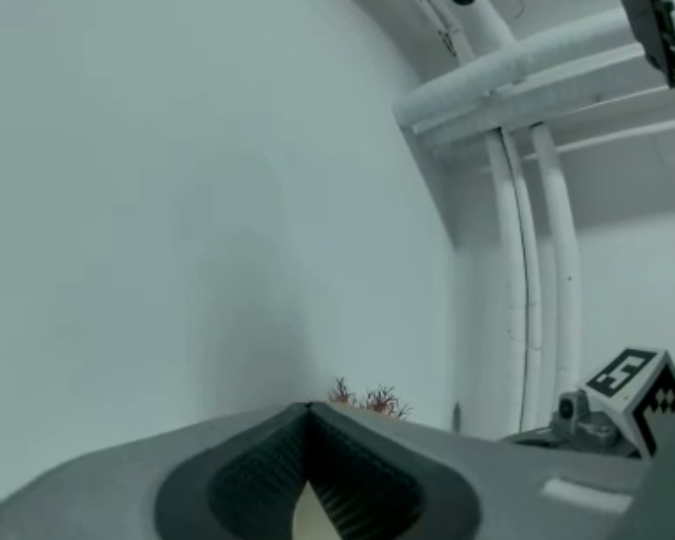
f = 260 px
[INFO] viewer distance to pixel (496, 191): 102 cm
[INFO] distance from camera to pixel (120, 297): 31 cm
[INFO] pixel (120, 117) depth: 32 cm
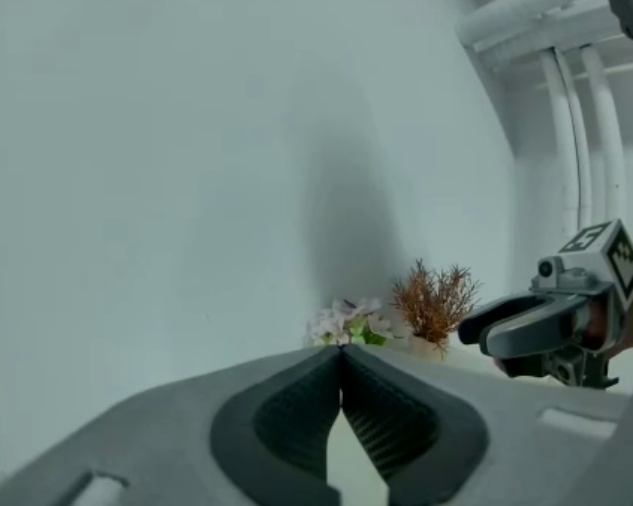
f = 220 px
[INFO] viewer distance to pixel (481, 119): 70 cm
[INFO] distance from camera to pixel (315, 45): 40 cm
[INFO] pixel (292, 57) depth: 39 cm
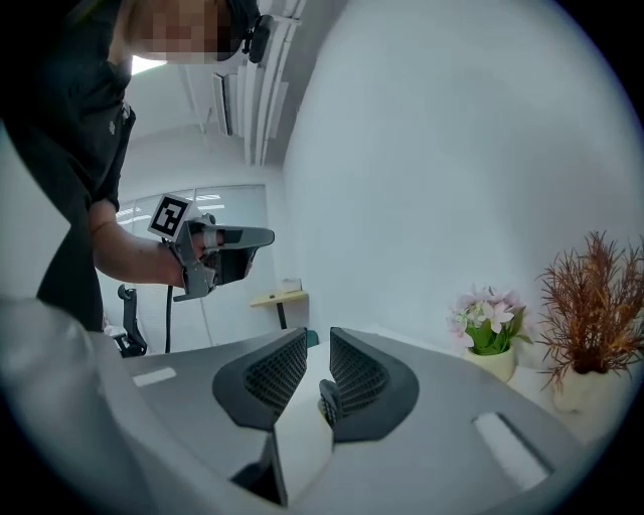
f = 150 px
[INFO] viewer distance to pixel (220, 295): 175 cm
[INFO] distance from camera to pixel (302, 234): 156 cm
[INFO] pixel (285, 241) depth: 216 cm
